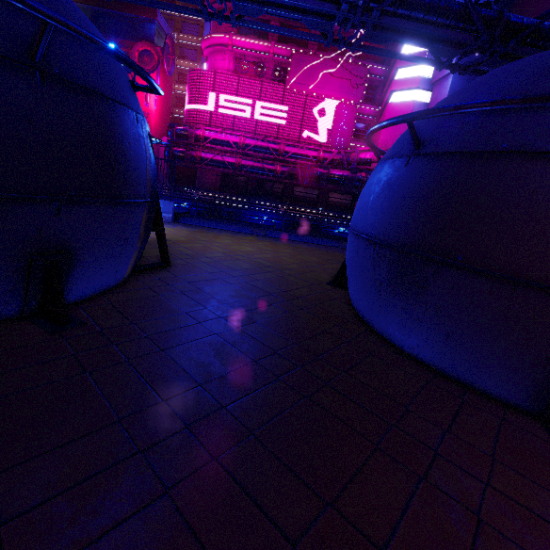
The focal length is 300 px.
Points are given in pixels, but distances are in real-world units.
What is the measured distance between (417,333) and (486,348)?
94 cm

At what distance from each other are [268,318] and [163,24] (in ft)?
188

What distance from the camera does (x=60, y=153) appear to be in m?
3.82

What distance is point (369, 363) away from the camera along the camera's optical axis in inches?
182

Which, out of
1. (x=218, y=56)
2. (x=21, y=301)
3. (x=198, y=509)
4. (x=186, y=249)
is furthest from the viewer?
(x=218, y=56)

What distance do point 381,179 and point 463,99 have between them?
170 centimetres

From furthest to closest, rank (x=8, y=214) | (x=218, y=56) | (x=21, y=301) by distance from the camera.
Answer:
1. (x=218, y=56)
2. (x=21, y=301)
3. (x=8, y=214)

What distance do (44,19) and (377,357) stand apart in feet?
19.9

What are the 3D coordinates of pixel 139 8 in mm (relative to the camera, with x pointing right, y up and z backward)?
(-19005, 37585, -41282)

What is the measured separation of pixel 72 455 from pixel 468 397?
4581 millimetres

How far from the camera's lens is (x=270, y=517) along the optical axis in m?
2.25

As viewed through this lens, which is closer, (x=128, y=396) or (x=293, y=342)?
(x=128, y=396)

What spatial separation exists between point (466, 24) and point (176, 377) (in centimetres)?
1436

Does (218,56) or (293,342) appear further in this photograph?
(218,56)

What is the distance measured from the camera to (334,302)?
277 inches

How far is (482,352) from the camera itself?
4.06 meters

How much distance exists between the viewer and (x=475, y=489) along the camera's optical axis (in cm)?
277

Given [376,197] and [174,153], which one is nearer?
[376,197]

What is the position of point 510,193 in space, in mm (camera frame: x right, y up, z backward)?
(2891, 1003, -3666)

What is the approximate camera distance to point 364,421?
3.38 meters

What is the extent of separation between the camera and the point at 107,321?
4530mm

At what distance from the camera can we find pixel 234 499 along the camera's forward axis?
2.32m

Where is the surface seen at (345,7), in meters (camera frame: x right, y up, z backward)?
(2.32, 8.87, -9.71)
